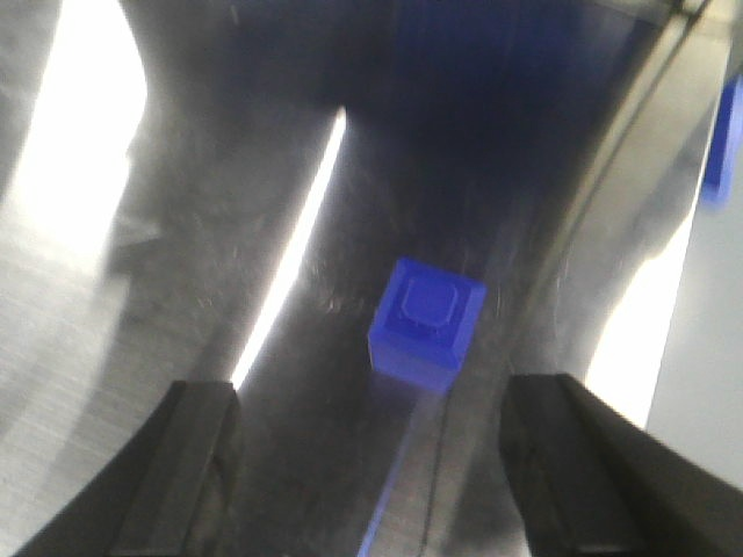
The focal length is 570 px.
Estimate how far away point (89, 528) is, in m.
0.07
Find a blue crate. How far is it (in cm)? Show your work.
Position in the image: (422, 331)
Opposite edges: (378, 309), (470, 342)
Size in the image = √((470 - 378)² + (342 - 309)²) = 98 px
Real size ≈ 4.5 cm
Distance = focal length · real size / size in the image = 570 · 4.5 / 98 = 26.2 cm
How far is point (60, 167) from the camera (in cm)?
38.4
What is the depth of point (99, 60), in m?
0.42
